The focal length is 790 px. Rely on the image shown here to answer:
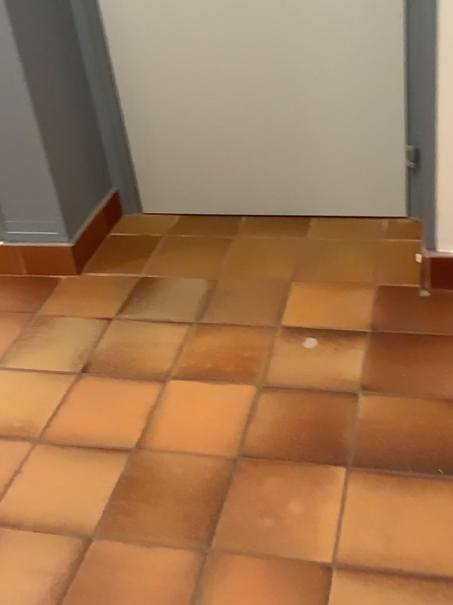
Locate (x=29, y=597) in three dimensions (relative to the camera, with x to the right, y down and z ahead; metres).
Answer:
(-0.38, 0.57, 1.63)

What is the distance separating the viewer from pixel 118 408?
6.75 ft

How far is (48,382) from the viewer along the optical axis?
2169mm

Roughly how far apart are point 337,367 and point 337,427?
0.72 feet

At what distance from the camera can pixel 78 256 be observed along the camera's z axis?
264cm

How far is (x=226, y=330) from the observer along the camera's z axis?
7.43 ft

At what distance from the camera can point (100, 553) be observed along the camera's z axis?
66.8 inches

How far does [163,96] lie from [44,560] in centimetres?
153

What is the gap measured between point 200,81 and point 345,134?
19.9 inches

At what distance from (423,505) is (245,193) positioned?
1379 mm

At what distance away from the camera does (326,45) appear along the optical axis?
7.75ft

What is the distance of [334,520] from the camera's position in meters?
1.68

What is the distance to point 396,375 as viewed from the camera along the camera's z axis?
2020mm

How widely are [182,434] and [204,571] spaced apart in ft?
1.30

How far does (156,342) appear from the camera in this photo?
226cm

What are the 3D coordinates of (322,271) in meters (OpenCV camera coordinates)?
(0.30, -0.10, 2.44)

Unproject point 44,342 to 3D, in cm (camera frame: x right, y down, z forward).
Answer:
(-52, 11, 232)
